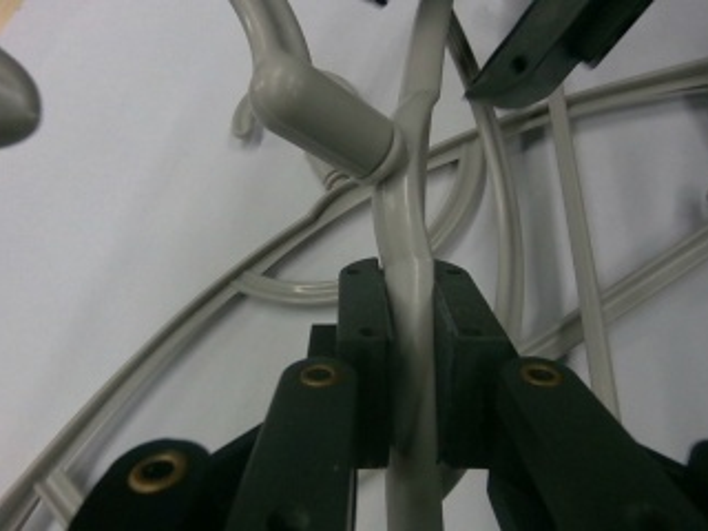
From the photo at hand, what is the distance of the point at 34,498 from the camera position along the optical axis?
180 millimetres

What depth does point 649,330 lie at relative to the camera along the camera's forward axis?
16.8 cm

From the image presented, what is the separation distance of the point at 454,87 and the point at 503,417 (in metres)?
0.198

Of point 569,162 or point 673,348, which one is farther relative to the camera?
point 569,162

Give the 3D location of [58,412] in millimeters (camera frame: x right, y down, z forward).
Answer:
(-123, 61, 201)

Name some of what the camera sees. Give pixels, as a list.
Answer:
- top hanger (412, 167)

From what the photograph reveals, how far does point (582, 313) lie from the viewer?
0.574ft

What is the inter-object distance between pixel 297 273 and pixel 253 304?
0.023 metres

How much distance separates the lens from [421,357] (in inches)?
3.37

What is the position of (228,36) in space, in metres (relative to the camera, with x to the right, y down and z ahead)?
(-0.073, -0.134, 0.281)

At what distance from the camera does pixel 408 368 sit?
0.280ft

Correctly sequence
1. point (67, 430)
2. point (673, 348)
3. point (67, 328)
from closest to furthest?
point (673, 348) < point (67, 430) < point (67, 328)

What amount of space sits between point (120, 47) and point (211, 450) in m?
0.252

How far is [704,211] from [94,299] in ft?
0.852

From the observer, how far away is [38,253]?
0.240m

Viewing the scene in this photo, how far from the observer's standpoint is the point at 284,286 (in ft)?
0.656

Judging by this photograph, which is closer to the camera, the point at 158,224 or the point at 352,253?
the point at 352,253

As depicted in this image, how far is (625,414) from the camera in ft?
0.522
